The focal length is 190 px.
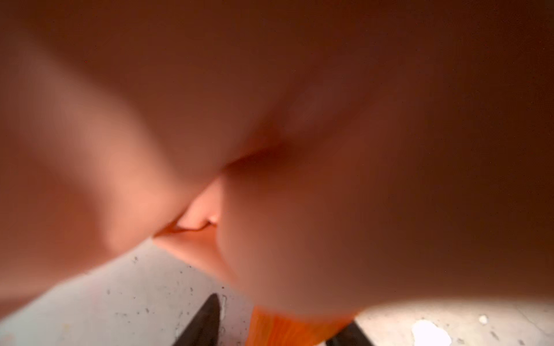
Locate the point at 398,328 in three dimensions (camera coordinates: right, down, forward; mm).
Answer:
(77, 81, 116)

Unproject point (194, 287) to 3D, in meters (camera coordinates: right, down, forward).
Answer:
(-0.060, 0.075, 0.152)

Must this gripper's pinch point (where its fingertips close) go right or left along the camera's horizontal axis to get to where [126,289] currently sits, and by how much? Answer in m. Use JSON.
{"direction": "left", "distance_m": 0.120}

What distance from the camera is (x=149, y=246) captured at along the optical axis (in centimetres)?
16.8

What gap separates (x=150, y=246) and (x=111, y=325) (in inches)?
2.45

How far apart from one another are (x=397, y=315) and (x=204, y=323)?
0.12m

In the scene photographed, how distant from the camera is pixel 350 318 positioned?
0.07 metres

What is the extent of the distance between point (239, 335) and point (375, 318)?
0.09m

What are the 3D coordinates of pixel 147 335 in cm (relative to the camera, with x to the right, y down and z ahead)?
(-9.5, 10.9, 15.0)

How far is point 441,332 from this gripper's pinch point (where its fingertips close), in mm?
104

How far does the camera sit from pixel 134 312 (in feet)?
0.51

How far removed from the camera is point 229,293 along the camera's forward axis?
14.6 cm

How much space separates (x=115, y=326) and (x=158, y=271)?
2.03 inches

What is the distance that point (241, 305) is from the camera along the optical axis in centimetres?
14.2

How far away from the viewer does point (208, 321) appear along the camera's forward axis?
0.07 m

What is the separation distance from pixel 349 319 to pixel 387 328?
0.07 metres

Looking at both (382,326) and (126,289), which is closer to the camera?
(382,326)

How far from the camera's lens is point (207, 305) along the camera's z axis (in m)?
0.08

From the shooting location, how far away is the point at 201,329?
0.222 ft

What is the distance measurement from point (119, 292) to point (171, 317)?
2.06 inches

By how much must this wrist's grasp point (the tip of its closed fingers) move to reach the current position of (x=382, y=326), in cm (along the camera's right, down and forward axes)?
(6.8, 3.0, 2.3)

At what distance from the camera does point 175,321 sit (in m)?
0.15

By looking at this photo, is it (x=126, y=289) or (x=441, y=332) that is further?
(x=126, y=289)
